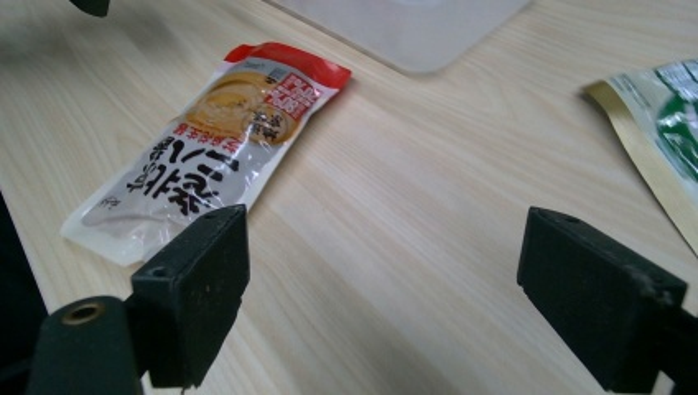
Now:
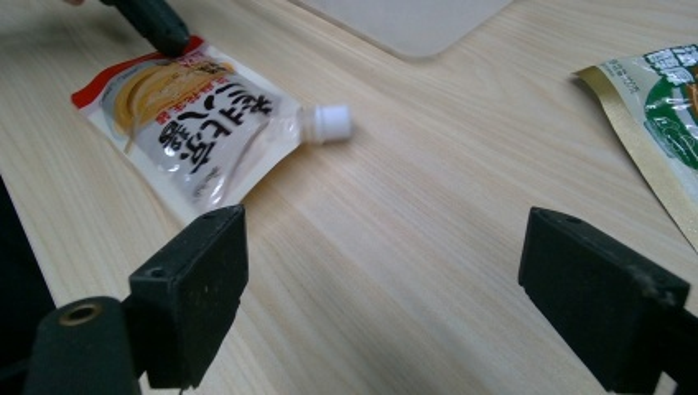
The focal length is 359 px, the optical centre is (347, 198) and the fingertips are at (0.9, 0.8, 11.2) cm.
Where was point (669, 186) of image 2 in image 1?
[683, 208]
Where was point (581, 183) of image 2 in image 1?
[591, 204]
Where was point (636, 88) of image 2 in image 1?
[646, 103]
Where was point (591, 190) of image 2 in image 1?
[601, 211]
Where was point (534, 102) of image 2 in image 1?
[541, 119]
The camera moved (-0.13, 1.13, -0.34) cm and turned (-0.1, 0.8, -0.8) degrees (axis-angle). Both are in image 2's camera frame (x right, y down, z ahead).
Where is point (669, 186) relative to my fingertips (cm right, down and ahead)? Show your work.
Match in image 1: (683, 208)
Lens distortion: small
Corrected for the turn = (683, 208) rotated by (0.1, -0.8, 0.8) degrees = (674, 212)
Parallax in y = 212 - 186 = 26 px
Pixels from centre = 212 - 198 = 14 px
Depth = (focal length * move down - pixels from centre * move ahead) / parallax = (359 * 1.13 - 14 * (-0.34)) / 26 = (405.67 - (-4.76)) / 26 = 410.43 / 26 = 15.8 cm
Right of the camera = (x - centre x) * depth / focal length = (669 - 347) * 15.8 / 359 = 14.2 cm
Down from the camera = (y - centre y) * depth / focal length = (186 - 198) * 15.8 / 359 = -0.5 cm
From the fingertips = (right, down, depth) - fingertips = (14.2, -0.5, 15.8) - (0.9, 0.8, 11.2) = (13.3, -1.3, 4.6) cm
Between the fingers? no
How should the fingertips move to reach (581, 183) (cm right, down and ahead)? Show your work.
Match in image 1: (591, 204)
Lens distortion: small
Corrected for the turn = (591, 204) rotated by (0.1, -0.8, 0.8) degrees = (584, 207)
Parallax in y = 207 - 183 = 24 px
Pixels from centre = 207 - 198 = 9 px
Depth = (focal length * move down - pixels from centre * move ahead) / parallax = (359 * 1.13 - 9 * (-0.34)) / 24 = (405.67 - (-3.06)) / 24 = 408.73 / 24 = 17.0 cm
Right of the camera = (x - centre x) * depth / focal length = (581 - 347) * 17.0 / 359 = 11.1 cm
Down from the camera = (y - centre y) * depth / focal length = (183 - 198) * 17.0 / 359 = -0.7 cm
From the fingertips = (right, down, depth) - fingertips = (11.1, -0.7, 17.0) - (0.9, 0.8, 11.2) = (10.2, -1.5, 5.8) cm
Between the fingers? no
